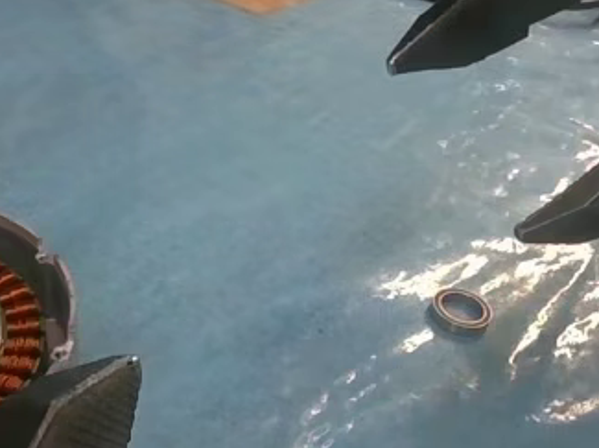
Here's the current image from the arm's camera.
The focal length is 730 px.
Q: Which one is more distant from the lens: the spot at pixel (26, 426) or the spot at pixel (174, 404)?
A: spot at pixel (174, 404)
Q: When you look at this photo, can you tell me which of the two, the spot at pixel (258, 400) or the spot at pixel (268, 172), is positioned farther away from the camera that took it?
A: spot at pixel (268, 172)
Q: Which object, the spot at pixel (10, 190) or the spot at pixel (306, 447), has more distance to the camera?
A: spot at pixel (10, 190)
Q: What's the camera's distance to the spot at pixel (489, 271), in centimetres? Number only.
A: 26.2
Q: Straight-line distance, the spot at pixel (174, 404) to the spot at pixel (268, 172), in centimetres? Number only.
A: 12.7
